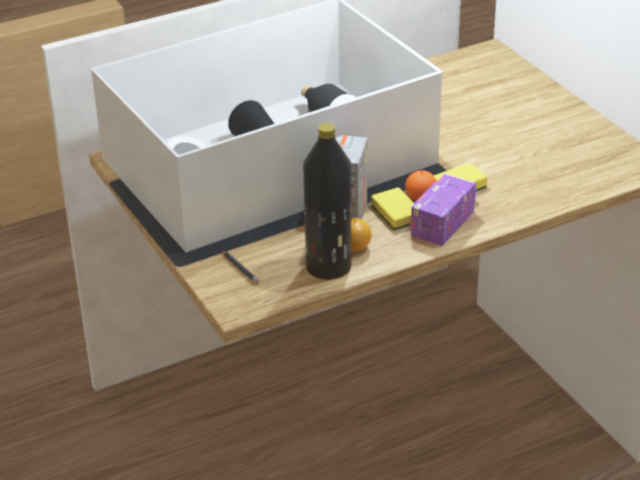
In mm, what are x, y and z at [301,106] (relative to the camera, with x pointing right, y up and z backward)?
(-42, 303, -3147)

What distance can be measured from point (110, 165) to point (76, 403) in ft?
2.915

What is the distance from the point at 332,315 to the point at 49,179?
101.1 cm

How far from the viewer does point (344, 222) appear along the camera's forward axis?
256.8 cm

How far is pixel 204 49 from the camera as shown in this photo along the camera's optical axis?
9.768ft

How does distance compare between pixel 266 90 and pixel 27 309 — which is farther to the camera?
pixel 27 309

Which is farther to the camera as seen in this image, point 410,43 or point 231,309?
point 410,43

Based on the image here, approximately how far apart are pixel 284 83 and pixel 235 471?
96.2 centimetres

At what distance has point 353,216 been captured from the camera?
273.7cm

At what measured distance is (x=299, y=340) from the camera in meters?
3.789

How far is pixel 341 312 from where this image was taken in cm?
388.5

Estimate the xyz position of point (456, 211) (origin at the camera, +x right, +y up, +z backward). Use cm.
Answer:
(26.7, 5.6, -272.0)

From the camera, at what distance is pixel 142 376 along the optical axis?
3.680 m

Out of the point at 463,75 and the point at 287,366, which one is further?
the point at 287,366

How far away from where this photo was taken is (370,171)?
2861 mm

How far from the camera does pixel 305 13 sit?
3071 mm

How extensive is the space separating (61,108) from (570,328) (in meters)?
1.369
